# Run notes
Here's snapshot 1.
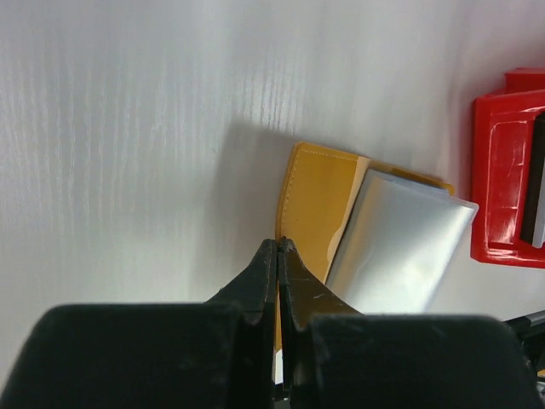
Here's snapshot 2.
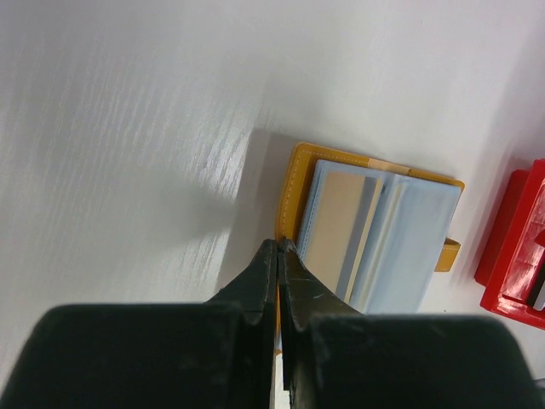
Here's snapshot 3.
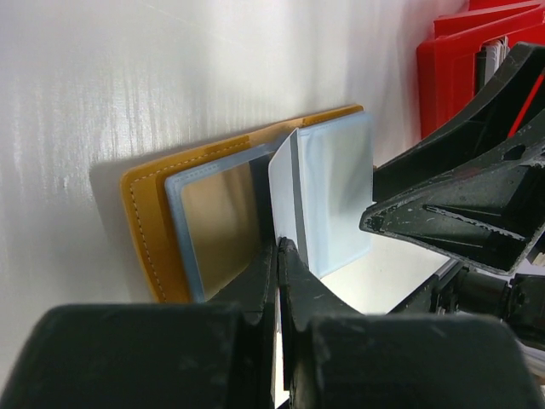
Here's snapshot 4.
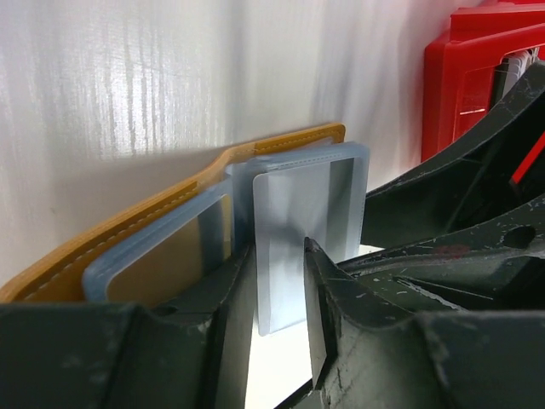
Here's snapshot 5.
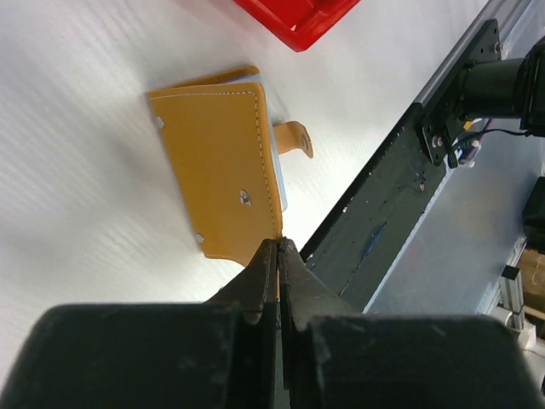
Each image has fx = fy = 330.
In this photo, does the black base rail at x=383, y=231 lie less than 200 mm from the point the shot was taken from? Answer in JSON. {"value": false}
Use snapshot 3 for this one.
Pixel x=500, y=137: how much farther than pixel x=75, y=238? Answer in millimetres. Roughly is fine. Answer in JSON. {"value_mm": 85}
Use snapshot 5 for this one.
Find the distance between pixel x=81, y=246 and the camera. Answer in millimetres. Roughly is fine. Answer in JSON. {"value_mm": 171}
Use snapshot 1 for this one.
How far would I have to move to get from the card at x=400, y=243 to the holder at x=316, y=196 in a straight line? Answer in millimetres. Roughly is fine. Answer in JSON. {"value_mm": 63}
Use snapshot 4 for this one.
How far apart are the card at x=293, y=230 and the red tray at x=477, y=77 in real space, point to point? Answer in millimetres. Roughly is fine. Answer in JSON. {"value_mm": 142}
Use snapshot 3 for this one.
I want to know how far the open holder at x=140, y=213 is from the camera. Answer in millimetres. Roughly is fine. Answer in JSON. {"value_mm": 114}
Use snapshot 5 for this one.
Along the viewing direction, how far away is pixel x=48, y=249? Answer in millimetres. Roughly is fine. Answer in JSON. {"value_mm": 161}
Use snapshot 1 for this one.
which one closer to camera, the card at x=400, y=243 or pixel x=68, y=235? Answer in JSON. {"value": "pixel x=68, y=235"}
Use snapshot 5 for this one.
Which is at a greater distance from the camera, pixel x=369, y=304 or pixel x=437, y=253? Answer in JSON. {"value": "pixel x=437, y=253"}
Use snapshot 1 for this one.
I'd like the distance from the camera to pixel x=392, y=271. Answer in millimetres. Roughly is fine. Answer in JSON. {"value_mm": 207}
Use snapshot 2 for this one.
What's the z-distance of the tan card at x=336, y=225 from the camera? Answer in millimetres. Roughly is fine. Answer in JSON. {"value_mm": 174}
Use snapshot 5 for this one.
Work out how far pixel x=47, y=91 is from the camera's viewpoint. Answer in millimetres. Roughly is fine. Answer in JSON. {"value_mm": 148}
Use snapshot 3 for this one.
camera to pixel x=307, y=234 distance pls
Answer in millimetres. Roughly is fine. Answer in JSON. {"value_mm": 181}
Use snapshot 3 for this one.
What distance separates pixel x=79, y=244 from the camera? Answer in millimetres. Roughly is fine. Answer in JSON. {"value_mm": 106}
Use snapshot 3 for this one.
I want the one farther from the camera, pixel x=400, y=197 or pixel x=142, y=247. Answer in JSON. {"value": "pixel x=400, y=197"}
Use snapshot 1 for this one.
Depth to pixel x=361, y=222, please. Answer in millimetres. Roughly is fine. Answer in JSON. {"value_mm": 201}
